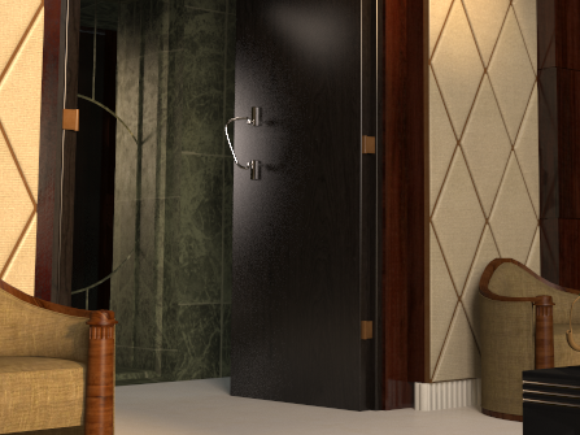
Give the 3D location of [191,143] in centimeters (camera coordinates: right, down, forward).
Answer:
(-46, -35, 549)

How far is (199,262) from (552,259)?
69.4 inches

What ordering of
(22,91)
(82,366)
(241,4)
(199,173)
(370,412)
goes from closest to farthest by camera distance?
(82,366)
(22,91)
(370,412)
(241,4)
(199,173)

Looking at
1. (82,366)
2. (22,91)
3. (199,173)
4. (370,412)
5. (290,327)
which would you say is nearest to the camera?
(82,366)

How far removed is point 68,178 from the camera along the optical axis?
3582 mm

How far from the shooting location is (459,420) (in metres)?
3.95

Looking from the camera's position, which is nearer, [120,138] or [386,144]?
[386,144]

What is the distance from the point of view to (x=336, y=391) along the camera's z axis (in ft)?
14.2

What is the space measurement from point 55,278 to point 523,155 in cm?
193

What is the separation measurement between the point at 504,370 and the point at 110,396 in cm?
156

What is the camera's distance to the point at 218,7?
560 cm

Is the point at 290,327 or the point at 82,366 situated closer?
the point at 82,366

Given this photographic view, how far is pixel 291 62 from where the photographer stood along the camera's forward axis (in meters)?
4.58

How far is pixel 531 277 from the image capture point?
4336 mm

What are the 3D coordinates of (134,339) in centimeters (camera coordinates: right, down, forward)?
(-73, 57, 566)

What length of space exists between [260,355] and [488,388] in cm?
103

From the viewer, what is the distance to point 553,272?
177 inches

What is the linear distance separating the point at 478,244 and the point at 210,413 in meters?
1.16

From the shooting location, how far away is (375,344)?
4240 mm

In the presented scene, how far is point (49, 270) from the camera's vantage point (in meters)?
3.50

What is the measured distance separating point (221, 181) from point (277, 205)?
39.8 inches

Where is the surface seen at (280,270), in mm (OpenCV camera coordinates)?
(-32, 207, 4585)

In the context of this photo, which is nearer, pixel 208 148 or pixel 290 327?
pixel 290 327
